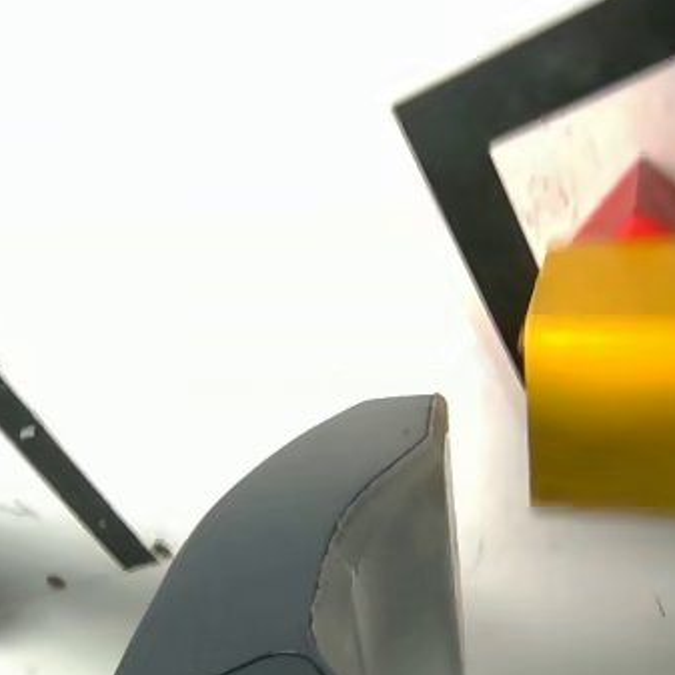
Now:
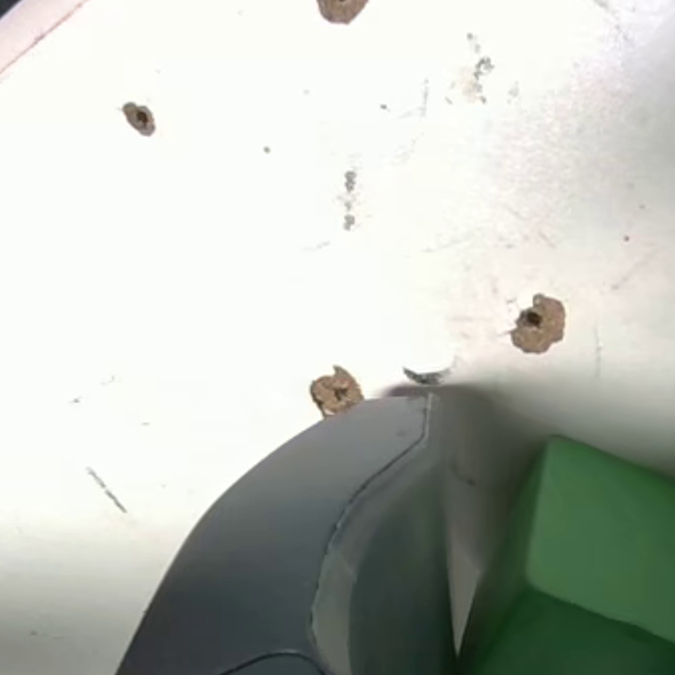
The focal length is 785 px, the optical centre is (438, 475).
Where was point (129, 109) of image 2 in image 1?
out of view
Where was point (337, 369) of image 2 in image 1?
out of view
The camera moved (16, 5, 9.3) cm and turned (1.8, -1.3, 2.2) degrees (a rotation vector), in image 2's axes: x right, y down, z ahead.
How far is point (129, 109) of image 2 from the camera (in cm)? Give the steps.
Same point in image 1: out of view, so can't triangulate
Depth ≈ 12.2 cm
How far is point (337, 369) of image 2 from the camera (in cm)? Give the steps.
Same point in image 1: out of view, so can't triangulate
Depth ≈ 14.2 cm
